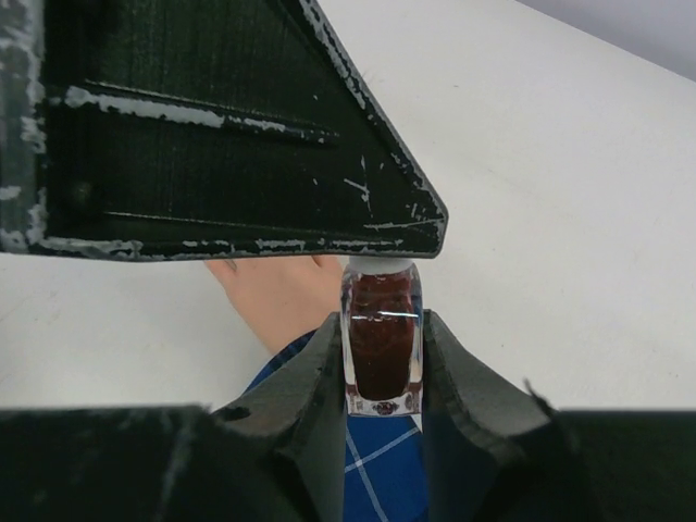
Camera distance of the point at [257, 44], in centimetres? 8.4 centimetres.
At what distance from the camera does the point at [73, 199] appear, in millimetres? Roughly 76 millimetres from the viewpoint.
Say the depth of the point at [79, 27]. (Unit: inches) 2.8 inches.
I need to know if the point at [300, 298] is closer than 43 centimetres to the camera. yes
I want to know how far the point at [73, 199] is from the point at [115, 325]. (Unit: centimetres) The distance is about 33.4 centimetres.
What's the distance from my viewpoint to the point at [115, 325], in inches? Around 14.8 inches.
